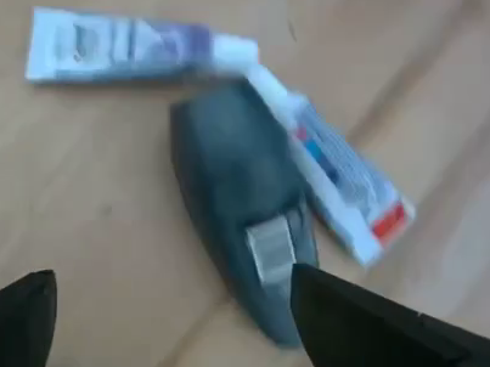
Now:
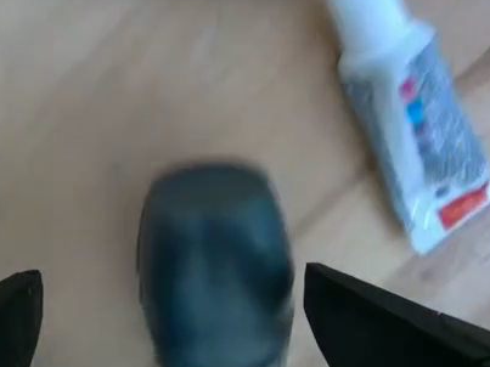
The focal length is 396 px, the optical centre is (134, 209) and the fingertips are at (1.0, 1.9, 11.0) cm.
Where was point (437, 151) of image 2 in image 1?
[344, 177]
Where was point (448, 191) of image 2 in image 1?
[370, 210]
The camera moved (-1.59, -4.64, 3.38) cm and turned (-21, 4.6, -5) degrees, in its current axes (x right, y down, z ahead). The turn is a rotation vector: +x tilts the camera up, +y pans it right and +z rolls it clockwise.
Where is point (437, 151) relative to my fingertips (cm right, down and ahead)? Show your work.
In image 1: (344, 177)
Lens distortion: small
Corrected for the turn = (344, 177) rotated by (21, -4.6, 5) degrees = (330, 43)
Shift in y = 43 - 151 = -108 px
Pixels from centre = 43 - 209 = -166 px
Depth = (focal length × move down - pixels from centre × move ahead) / shift = (396 × (-4.64) - (-166) × 3.38) / (-108) = (-1837.44 - (-561.08)) / (-108) = -1276.36 / (-108) = 11.8 cm
Right of the camera = (x - centre x) × depth / focal length = (437 - 134) × 11.8 / 396 = 9.0 cm
Down from the camera = (y - centre y) × depth / focal length = (151 - 209) × 11.8 / 396 = -1.7 cm
Offset = (right, down, depth) - fingertips = (9.0, -1.7, 11.8) - (1.0, 1.9, 11.0) = (8.0, -3.6, 0.8) cm
Between the fingers? no
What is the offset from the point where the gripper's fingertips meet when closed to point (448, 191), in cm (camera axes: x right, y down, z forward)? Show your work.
In image 1: (370, 210)
Lens distortion: small
Corrected for the turn = (370, 210) rotated by (21, -4.6, 5) degrees = (346, 82)
Shift in y = 82 - 191 = -109 px
Pixels from centre = 82 - 209 = -127 px
Depth = (focal length × move down - pixels from centre × move ahead) / shift = (396 × (-4.64) - (-127) × 3.38) / (-109) = (-1837.44 - (-429.26)) / (-109) = -1408.18 / (-109) = 12.9 cm
Right of the camera ≈ 10.4 cm
Down from the camera ≈ -0.6 cm
Offset = (right, down, depth) - fingertips = (10.4, -0.6, 12.9) - (1.0, 1.9, 11.0) = (9.4, -2.5, 1.9) cm
Between the fingers? no
